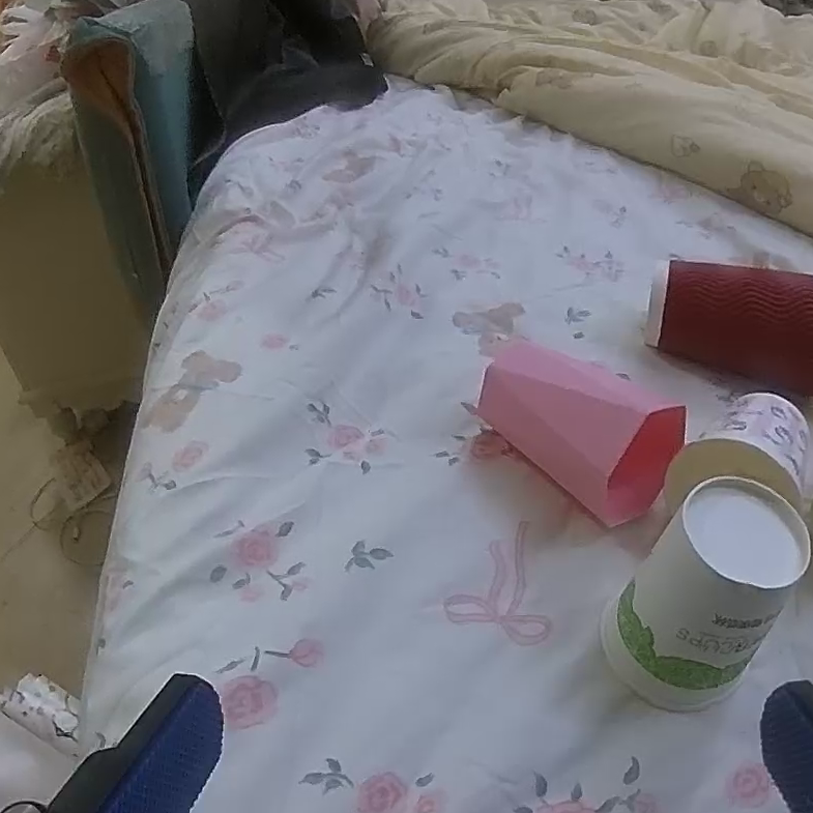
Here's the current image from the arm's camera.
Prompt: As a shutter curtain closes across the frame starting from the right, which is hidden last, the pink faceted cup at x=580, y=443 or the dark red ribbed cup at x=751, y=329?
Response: the pink faceted cup

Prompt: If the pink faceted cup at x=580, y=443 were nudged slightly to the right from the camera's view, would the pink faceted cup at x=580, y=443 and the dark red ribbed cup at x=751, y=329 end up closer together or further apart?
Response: closer together

